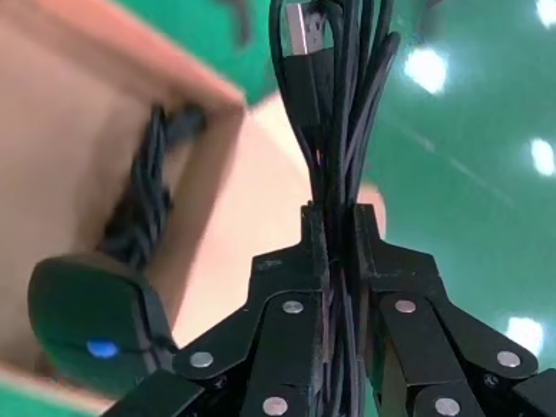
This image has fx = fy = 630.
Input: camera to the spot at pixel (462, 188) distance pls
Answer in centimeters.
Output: 175.0 cm
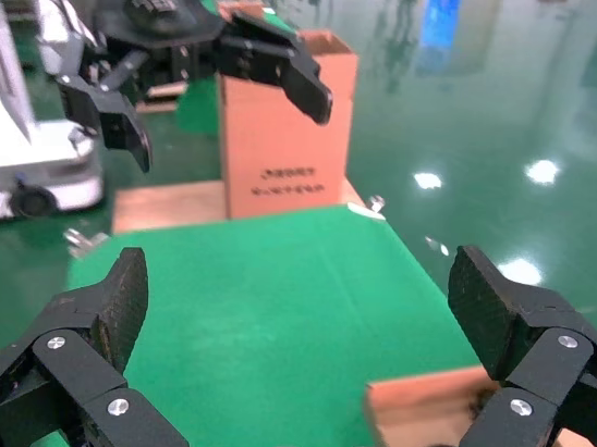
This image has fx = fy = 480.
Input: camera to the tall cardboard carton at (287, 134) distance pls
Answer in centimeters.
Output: 148.0 cm
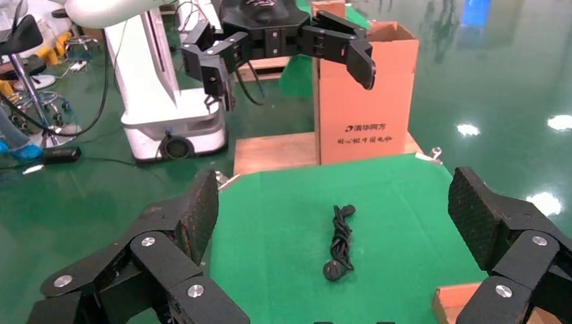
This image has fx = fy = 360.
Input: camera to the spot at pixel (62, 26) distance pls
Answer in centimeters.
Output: 385.0 cm
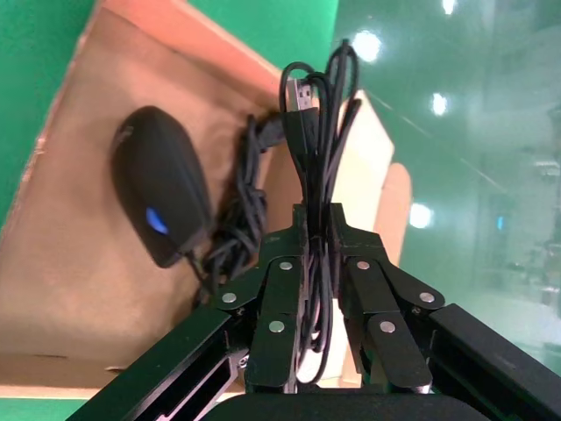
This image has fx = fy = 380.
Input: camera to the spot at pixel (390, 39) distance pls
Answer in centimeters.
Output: 151.7 cm
